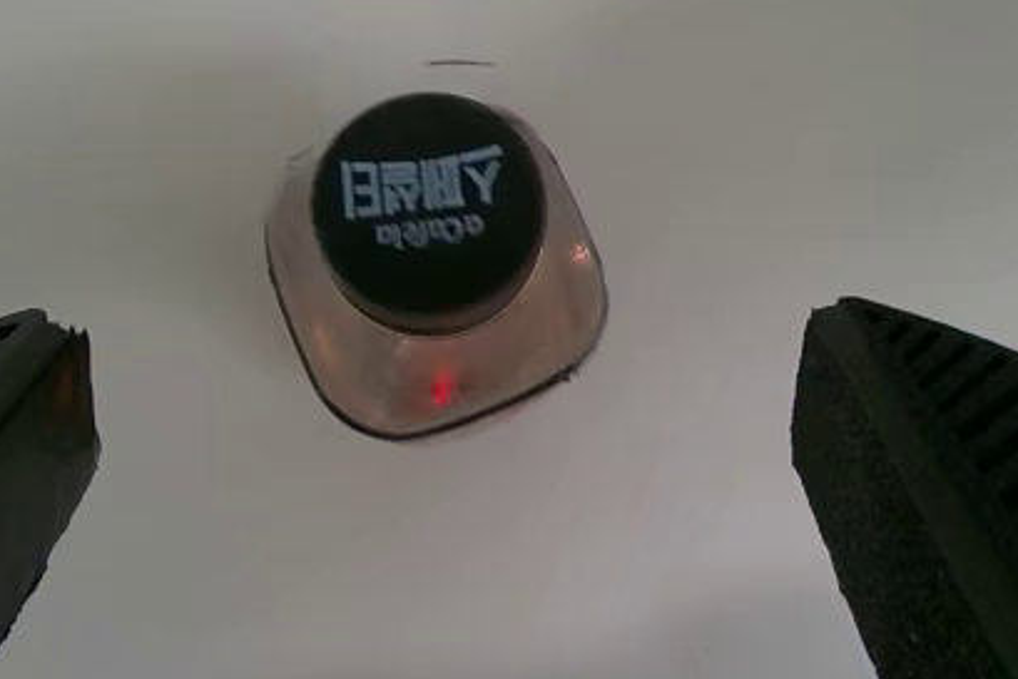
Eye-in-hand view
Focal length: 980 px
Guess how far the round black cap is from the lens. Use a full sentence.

The depth of the round black cap is 6.2 inches.

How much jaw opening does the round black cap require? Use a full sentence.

Width-wise, the round black cap comes in at 1.4 inches.

